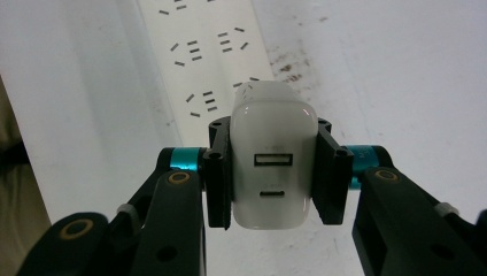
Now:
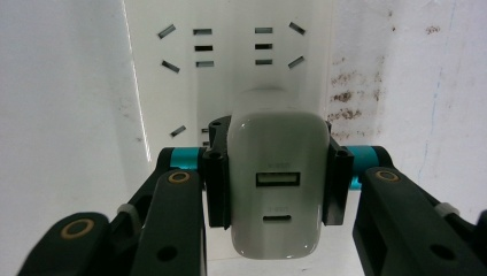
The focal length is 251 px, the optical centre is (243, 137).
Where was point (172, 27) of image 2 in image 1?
[177, 44]
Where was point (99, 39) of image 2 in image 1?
[138, 70]
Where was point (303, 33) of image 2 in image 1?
[243, 31]
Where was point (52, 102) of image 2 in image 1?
[114, 112]
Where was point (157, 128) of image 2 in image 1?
[178, 99]
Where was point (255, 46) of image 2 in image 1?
[221, 43]
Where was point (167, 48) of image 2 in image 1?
[176, 55]
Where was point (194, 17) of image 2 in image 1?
[187, 37]
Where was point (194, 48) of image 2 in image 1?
[190, 52]
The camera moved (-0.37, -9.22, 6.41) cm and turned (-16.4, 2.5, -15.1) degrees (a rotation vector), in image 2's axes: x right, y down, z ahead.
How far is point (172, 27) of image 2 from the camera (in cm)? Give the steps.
In image 1: (177, 44)
Lens distortion: small
With the camera's turn undone = (177, 44) rotated by (16.4, -2.5, 15.1) degrees = (195, -71)
Disparity in y = -71 - 27 = -98 px
Pixels from centre = -71 - 137 = -208 px
Depth = (focal length · move down - pixels from centre · move ahead) / disparity = (251 · (-9.22) - (-208) · 6.41) / (-98) = (-2314.22 - (-1333.28)) / (-98) = -980.94 / (-98) = 10.0 cm
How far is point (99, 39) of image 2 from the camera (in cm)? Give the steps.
In image 1: (138, 70)
Lens distortion: small
With the camera's turn undone = (138, 70) rotated by (16.4, -2.5, 15.1) degrees = (143, -50)
Disparity in y = -50 - 39 = -89 px
Pixels from centre = -50 - 137 = -187 px
Depth = (focal length · move down - pixels from centre · move ahead) / disparity = (251 · (-9.22) - (-187) · 6.41) / (-89) = (-2314.22 - (-1198.67)) / (-89) = -1115.55 / (-89) = 12.5 cm
